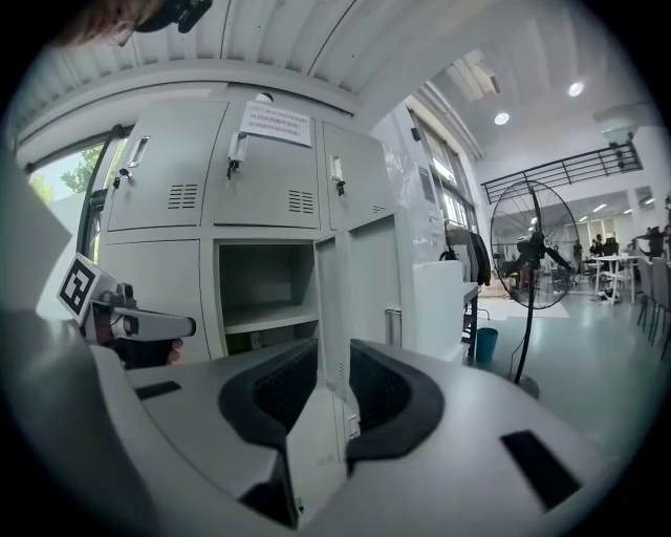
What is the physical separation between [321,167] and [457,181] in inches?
182.56

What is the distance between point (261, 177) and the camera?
346mm

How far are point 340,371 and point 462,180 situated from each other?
18.188 feet

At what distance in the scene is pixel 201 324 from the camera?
268 mm

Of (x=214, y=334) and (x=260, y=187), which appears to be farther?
(x=260, y=187)

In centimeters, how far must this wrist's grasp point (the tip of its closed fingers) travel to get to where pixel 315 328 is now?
41.9

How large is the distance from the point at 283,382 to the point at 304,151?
52.8cm

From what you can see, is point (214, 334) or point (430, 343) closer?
point (214, 334)

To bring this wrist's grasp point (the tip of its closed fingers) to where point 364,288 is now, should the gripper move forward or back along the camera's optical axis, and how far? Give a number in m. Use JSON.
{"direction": "forward", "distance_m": 0.176}

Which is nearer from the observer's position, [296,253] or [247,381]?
[247,381]

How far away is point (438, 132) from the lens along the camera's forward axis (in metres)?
2.904

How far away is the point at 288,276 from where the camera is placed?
76.1cm

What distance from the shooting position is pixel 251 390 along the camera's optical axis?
0.044 m

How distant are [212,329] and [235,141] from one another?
46.3 cm

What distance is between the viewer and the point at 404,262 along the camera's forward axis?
0.206 meters

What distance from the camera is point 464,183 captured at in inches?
140.59

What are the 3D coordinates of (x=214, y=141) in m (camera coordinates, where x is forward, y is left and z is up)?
(0.289, 0.313, 0.323)

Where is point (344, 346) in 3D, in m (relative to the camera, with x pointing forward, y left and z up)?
(0.327, -0.022, -0.181)

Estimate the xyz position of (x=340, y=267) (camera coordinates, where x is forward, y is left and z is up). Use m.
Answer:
(0.319, -0.012, -0.006)

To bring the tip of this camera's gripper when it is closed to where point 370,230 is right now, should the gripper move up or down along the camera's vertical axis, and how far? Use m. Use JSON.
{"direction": "up", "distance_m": 0.111}

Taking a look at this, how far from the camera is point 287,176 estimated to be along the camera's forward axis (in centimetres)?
38.1

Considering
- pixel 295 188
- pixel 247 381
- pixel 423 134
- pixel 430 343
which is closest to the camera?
pixel 247 381

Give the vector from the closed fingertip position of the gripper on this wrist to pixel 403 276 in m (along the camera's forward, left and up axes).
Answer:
(0.101, -0.102, 0.037)

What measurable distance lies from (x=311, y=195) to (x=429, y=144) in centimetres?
387.3

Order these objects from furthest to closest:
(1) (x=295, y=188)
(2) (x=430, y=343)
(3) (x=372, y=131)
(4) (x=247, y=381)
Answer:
(3) (x=372, y=131) → (2) (x=430, y=343) → (1) (x=295, y=188) → (4) (x=247, y=381)

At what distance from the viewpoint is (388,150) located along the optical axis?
27.06 inches

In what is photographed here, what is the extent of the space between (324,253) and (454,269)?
0.731m
